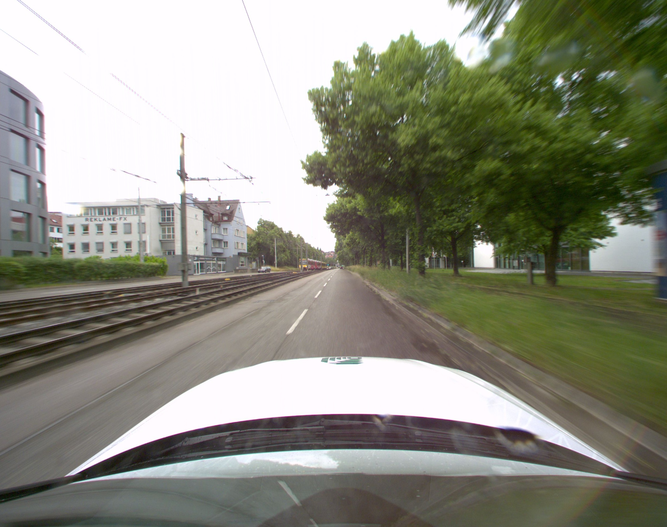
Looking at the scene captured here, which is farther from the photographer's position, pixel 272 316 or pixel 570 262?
pixel 570 262

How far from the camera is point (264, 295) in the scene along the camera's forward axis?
40.0ft

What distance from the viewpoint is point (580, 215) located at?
45.2ft

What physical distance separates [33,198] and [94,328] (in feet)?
97.5

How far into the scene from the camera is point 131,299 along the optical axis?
11579 millimetres

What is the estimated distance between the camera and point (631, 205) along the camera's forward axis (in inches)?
414

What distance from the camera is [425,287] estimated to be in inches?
295

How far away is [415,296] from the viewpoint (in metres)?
7.56

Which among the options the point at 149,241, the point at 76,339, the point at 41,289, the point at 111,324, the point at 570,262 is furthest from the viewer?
the point at 149,241

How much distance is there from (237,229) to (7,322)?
188 feet

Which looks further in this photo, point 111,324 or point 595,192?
point 595,192

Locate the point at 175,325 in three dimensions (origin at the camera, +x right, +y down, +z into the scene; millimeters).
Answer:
(-4187, 1619, 6418)

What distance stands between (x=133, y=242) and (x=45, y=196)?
1733 cm

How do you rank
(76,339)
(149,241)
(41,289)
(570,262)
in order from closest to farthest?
(76,339)
(41,289)
(570,262)
(149,241)

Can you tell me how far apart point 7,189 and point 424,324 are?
34974 mm

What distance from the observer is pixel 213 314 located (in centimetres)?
771

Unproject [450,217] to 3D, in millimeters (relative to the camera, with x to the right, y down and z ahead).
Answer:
(8908, -3517, 19774)

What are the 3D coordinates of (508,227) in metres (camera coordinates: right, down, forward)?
(12.23, -2.46, 17.94)

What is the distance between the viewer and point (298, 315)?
7.51 m

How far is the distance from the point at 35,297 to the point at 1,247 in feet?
49.2

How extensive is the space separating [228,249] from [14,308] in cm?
5009

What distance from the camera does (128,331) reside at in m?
5.19

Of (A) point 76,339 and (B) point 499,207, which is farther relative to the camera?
(B) point 499,207
